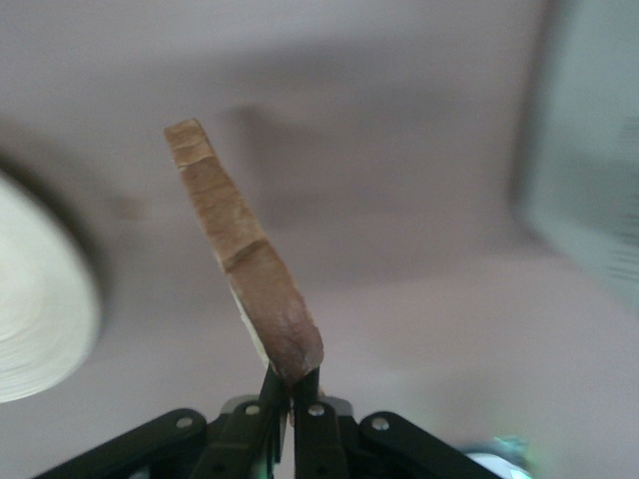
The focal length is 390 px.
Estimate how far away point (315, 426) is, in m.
0.109
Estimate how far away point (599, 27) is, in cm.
25.2
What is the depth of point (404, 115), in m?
0.329
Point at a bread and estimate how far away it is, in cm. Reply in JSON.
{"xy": [278, 319], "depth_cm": 12.9}
